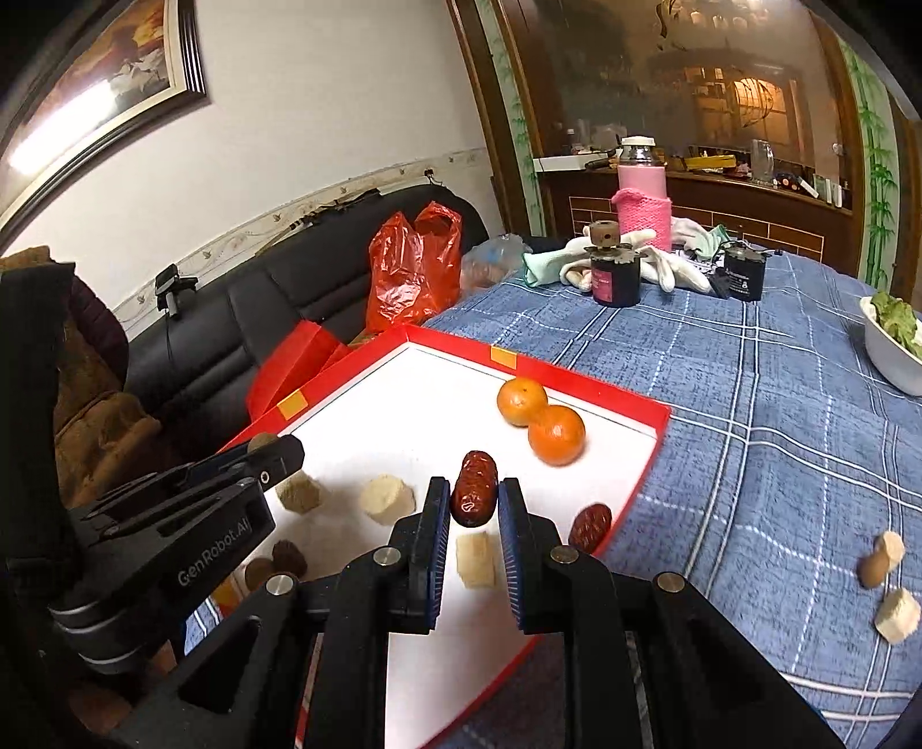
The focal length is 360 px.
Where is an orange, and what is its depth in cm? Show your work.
Position in the image: (558, 430)
Edge pixels: (538, 457), (577, 413)
Apparent size = sqrt((577 - 538)^2 + (457 - 413)^2) = 59 px
Physical size ≈ 3.0 cm
Depth = focal length * physical size / apparent size = 360 * 3.0 / 59 = 18.3 cm
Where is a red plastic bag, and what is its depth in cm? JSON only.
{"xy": [414, 264], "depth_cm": 74.3}
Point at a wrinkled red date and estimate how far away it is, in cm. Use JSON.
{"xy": [475, 487], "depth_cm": 10.6}
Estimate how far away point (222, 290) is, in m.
0.767
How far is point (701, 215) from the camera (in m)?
0.750
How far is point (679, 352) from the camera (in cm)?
23.8
